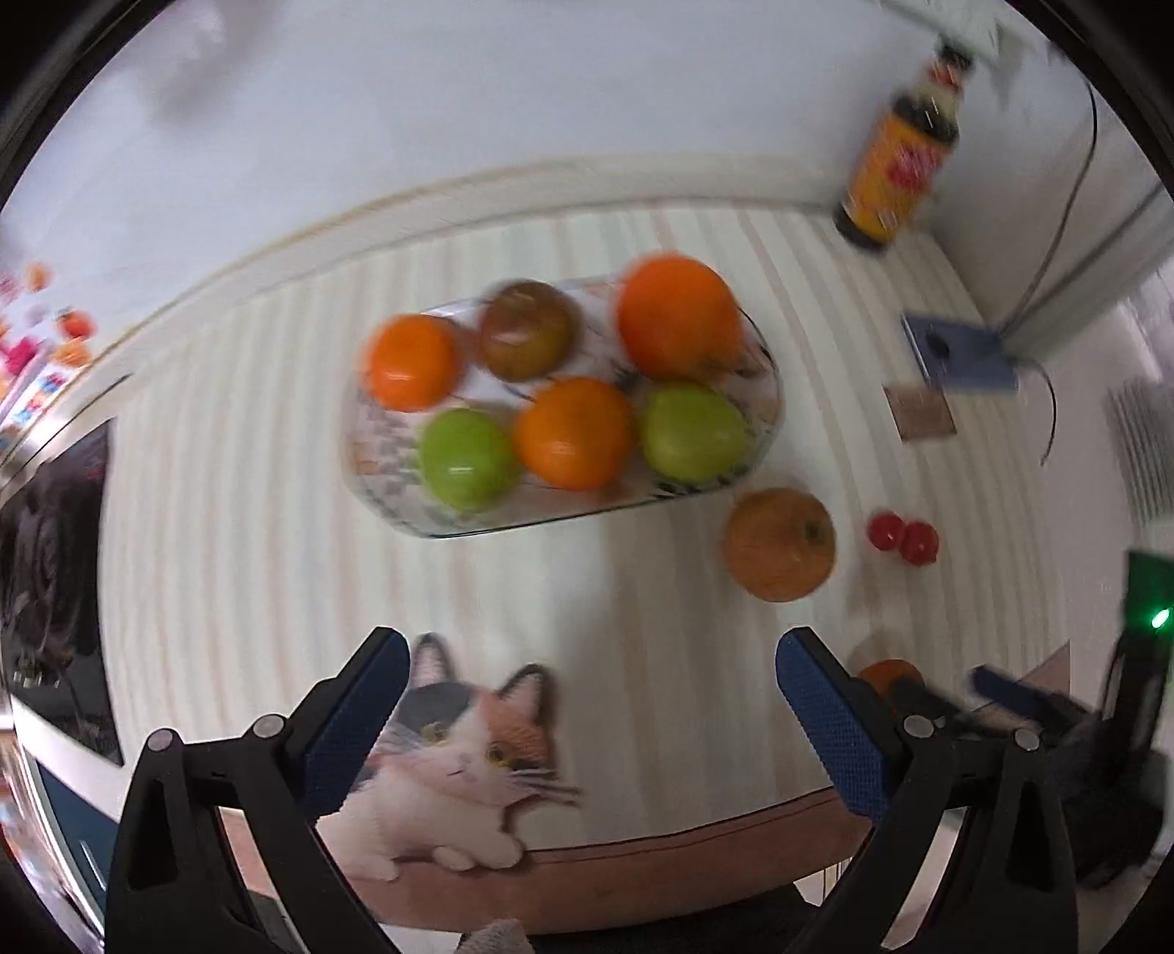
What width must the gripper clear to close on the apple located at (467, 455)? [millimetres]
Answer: approx. 51 mm
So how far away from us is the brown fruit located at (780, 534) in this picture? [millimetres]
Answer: approx. 210 mm
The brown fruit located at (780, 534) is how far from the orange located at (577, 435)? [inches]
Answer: approx. 4.4 in
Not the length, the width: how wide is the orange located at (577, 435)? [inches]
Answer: approx. 2.3 in
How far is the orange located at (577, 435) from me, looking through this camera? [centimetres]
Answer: approx. 22.2 cm
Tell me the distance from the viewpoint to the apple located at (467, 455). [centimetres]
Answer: approx. 22.1 cm
